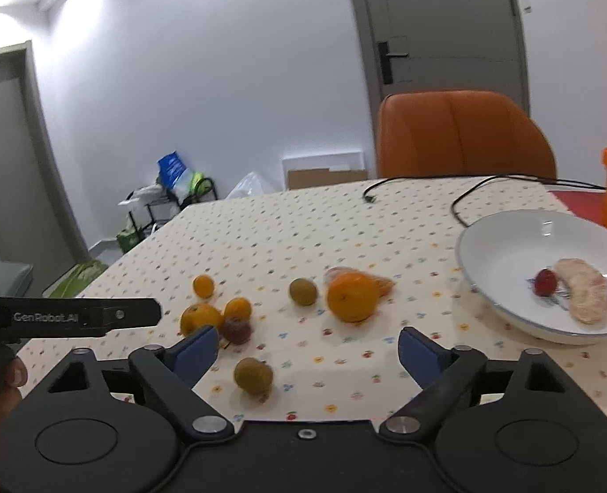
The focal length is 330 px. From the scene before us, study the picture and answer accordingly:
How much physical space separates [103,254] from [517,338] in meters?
2.979

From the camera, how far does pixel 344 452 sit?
1.96 inches

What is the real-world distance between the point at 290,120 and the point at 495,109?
125.4cm

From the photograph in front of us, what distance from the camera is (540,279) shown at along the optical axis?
235 mm

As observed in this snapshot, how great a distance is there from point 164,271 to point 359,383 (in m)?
0.315

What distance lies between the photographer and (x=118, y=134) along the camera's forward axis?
6.606ft

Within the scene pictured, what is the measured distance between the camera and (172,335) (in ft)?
0.968

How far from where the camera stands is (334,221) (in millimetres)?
455

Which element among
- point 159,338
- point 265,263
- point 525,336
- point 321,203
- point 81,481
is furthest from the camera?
point 321,203

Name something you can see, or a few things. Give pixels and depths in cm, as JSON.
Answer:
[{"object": "red fruit", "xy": [546, 282], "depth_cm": 23.0}, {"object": "table", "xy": [386, 233], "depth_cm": 40.2}]

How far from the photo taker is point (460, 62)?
1.346m

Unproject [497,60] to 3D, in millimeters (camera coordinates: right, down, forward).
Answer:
(988, -959, 1278)

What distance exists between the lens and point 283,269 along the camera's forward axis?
14.59 inches

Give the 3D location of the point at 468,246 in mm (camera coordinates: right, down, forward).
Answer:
(154, 0, 281)

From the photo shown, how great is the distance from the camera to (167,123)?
1.893m

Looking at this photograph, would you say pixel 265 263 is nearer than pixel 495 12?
Yes

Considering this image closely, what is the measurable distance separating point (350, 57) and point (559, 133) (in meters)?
1.089

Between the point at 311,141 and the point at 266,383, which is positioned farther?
the point at 311,141
